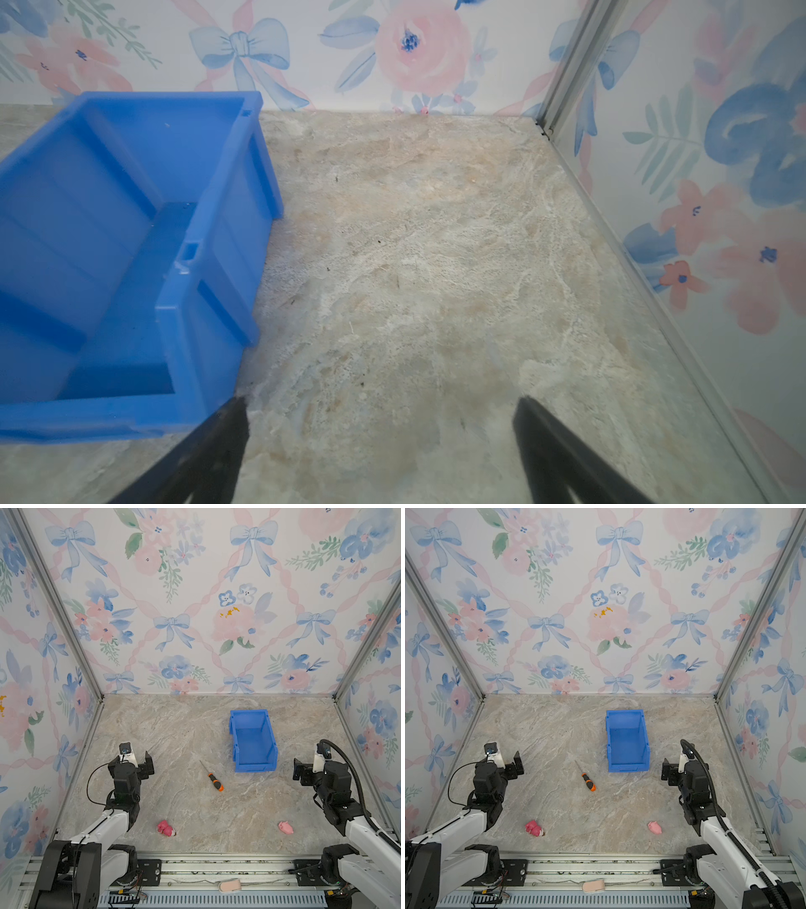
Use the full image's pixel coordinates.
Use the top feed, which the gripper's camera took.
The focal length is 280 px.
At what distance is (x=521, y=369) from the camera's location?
8.88 inches

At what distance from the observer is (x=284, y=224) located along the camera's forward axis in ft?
1.023

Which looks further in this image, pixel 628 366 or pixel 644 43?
pixel 644 43

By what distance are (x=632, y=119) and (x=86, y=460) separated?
0.595 m

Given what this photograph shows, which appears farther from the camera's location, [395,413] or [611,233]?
[611,233]

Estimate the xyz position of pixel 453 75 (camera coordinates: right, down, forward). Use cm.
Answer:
(10.1, -26.3, 45.9)

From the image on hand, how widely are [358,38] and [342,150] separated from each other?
16.8 cm

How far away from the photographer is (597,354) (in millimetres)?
234

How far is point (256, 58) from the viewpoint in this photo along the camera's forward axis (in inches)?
17.07

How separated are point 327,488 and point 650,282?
38.4cm

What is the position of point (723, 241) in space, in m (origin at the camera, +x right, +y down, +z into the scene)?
(0.304, -0.006, 0.258)

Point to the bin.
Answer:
(225, 208)

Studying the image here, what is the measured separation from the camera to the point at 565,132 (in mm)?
460

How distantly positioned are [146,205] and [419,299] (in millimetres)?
296

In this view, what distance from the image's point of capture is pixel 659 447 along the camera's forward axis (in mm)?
196

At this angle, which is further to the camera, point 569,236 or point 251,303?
point 569,236

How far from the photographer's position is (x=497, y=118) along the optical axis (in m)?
0.455

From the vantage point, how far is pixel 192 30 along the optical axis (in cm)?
40.6
